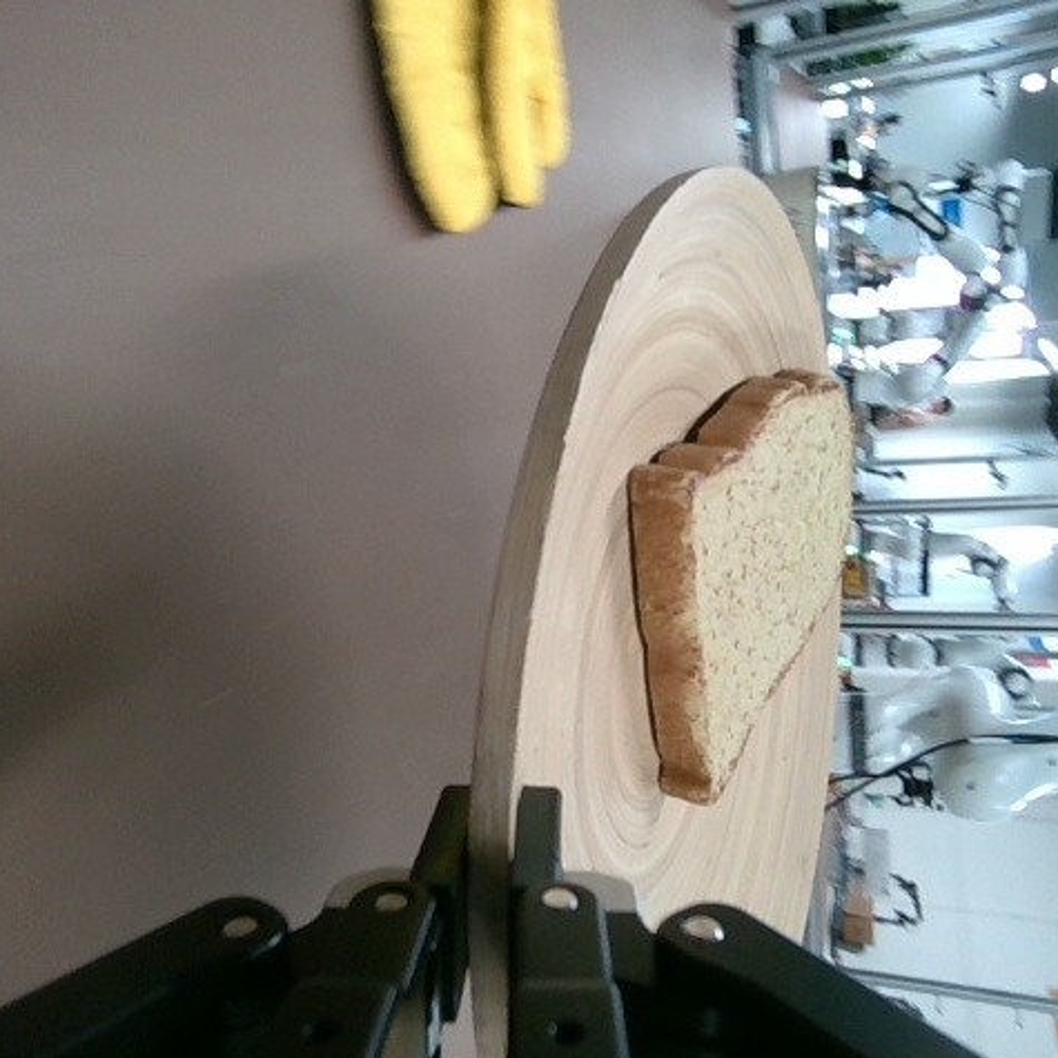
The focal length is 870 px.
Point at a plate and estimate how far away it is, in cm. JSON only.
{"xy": [655, 359], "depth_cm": 22.6}
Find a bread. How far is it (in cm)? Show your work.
Location: (745, 560)
Edge pixels: (739, 384), (739, 756)
Size in the image = 756 - 384 = 372 px
Physical size ≈ 12.2 cm
Distance from the camera = focal length * physical size / size in the image = 870 * 12.2 / 372 = 28.5 cm
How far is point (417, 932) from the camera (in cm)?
11.0
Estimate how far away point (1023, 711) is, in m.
1.143
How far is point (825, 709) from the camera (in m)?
0.371
